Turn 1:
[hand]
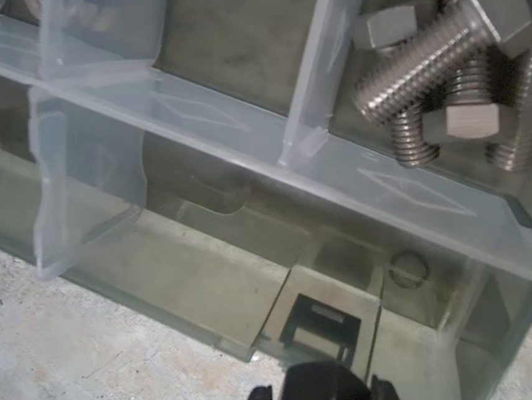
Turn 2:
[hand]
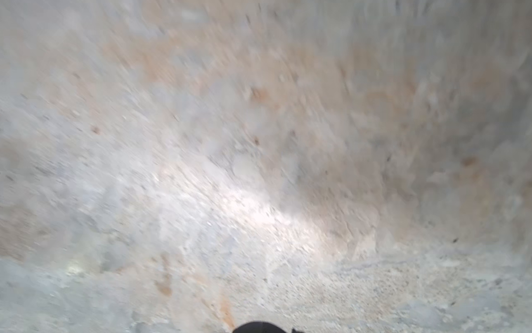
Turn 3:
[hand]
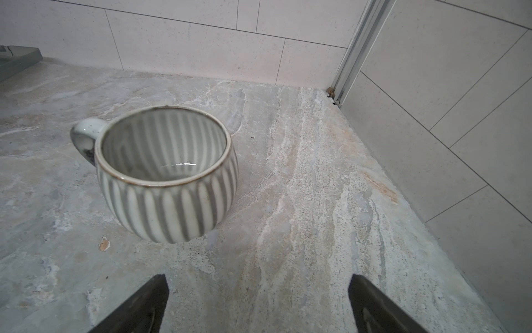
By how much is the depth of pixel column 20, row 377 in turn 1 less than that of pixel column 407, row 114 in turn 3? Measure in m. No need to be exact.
0.04 m
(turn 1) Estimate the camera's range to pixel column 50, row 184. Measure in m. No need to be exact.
approximately 0.14 m
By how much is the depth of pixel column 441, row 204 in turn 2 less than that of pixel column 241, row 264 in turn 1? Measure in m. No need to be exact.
0.06 m
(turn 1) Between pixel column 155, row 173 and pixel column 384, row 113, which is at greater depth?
pixel column 155, row 173
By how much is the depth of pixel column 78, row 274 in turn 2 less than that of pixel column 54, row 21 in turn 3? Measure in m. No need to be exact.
0.12 m
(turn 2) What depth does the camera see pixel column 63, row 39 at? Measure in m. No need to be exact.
approximately 0.13 m
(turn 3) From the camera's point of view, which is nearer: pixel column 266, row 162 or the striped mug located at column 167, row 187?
the striped mug located at column 167, row 187
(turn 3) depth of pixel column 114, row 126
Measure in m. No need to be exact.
approximately 0.13 m
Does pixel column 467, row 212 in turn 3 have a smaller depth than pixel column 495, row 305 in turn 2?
nope
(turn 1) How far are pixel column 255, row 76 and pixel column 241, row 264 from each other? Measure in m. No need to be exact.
approximately 0.08 m
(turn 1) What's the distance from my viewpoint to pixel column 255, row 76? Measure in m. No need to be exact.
approximately 0.16 m
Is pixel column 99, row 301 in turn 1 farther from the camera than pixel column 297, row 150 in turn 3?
nope
